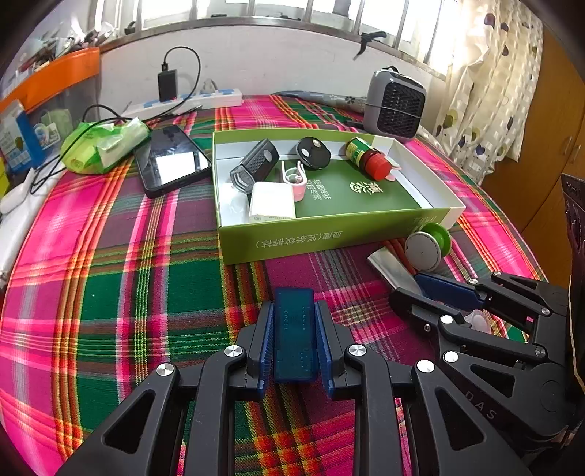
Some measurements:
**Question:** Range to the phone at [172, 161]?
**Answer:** Around 20.2 cm.

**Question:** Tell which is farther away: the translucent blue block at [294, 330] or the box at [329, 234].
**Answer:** The box.

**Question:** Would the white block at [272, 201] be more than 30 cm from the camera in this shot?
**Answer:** No.

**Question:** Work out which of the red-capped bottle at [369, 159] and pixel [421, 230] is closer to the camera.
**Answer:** Pixel [421, 230].

